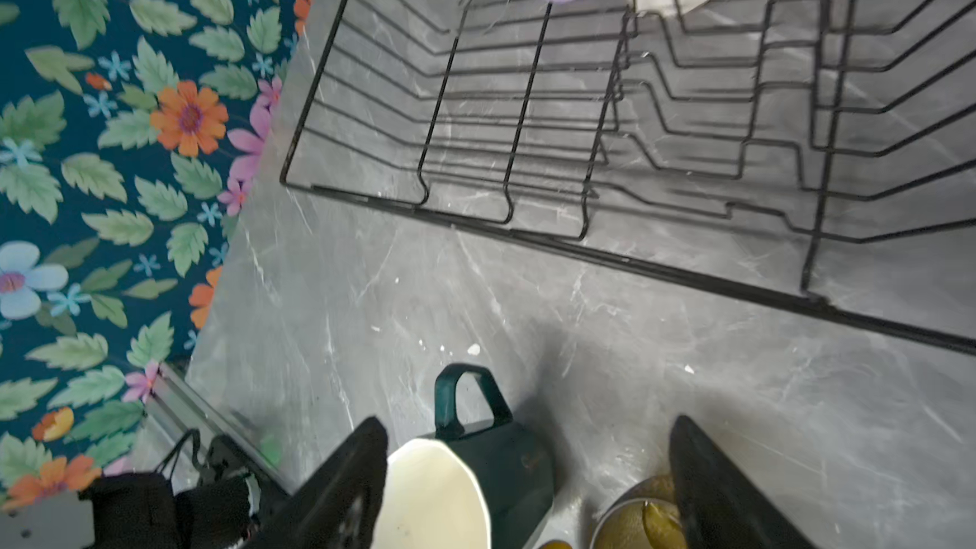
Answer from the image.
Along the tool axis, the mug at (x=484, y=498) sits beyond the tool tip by 5.1 cm.
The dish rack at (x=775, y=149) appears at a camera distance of 25.6 cm.
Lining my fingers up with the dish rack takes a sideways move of 17.5 cm to the right.
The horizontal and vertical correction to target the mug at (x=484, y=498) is 1.7 cm to the left and 11.7 cm down.
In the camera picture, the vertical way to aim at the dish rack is up.
